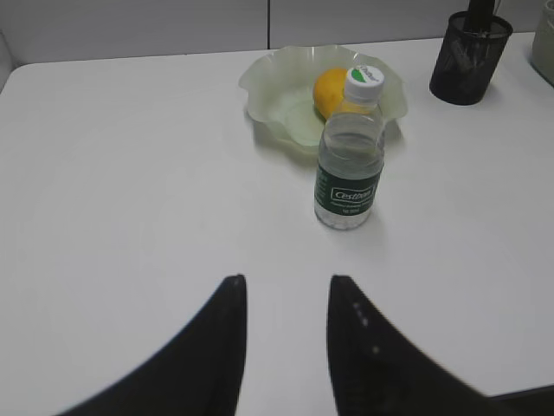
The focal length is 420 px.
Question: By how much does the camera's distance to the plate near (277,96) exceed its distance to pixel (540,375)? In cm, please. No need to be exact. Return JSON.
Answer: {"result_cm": 24}

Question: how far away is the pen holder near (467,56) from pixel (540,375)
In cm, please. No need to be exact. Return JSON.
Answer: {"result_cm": 39}

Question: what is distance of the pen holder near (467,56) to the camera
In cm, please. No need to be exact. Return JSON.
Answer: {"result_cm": 56}

